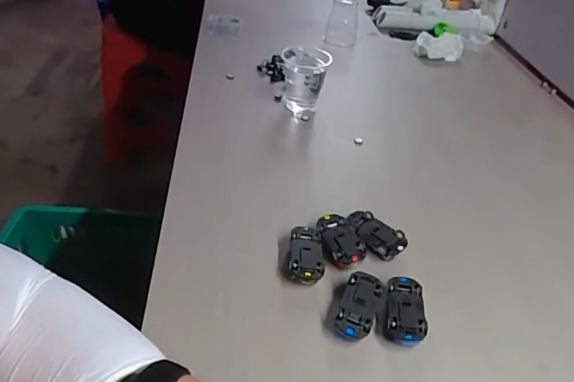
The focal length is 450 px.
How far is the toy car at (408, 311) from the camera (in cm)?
38.0
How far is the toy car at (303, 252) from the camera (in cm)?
41.9
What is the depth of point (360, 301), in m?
0.371
